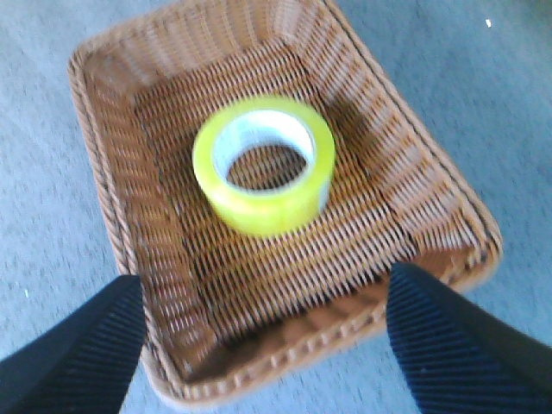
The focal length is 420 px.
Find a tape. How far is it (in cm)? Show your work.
Location: (254, 122)
Endpoints: (198, 182), (334, 148)
Span in pixels = √((334 - 198)² + (182 - 148)²) = 140 px
Physical span ≈ 10.4 cm
Depth = focal length × physical span / span in pixels = 420 × 10.4 / 140 = 31.2 cm
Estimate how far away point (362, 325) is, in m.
0.26
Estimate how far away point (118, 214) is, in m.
0.31
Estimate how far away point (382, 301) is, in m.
0.26
